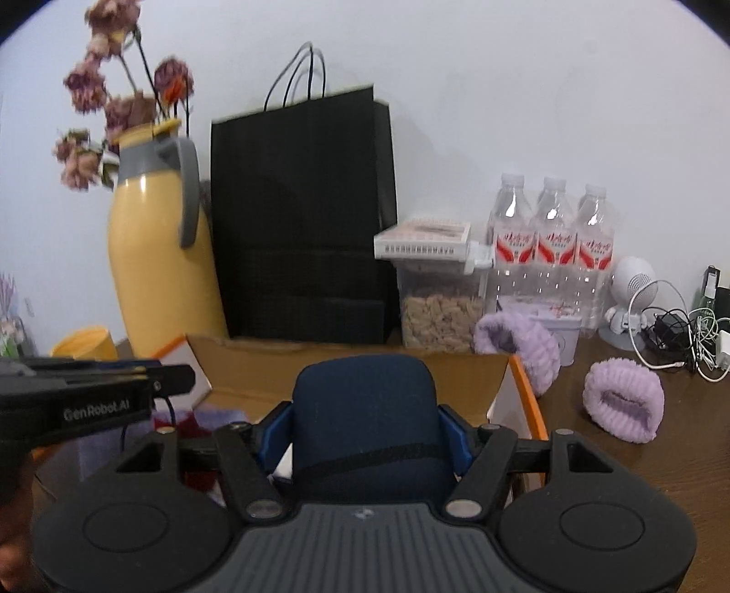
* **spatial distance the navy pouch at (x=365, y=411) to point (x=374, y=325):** 315 mm
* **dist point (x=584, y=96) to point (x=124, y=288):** 679 mm
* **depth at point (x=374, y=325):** 433 mm
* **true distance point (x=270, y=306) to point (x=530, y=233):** 376 mm
